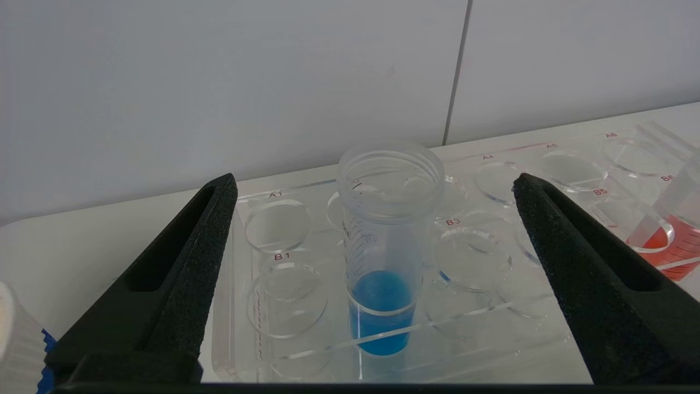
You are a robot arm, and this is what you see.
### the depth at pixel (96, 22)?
19.7 cm

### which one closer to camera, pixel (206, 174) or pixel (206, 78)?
pixel (206, 78)

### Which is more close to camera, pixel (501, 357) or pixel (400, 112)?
pixel (501, 357)

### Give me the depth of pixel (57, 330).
21.0 cm

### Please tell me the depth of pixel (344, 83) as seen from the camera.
26.2 cm

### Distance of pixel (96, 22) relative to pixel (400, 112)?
21.1 cm

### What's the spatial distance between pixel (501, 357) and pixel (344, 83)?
20.4 cm

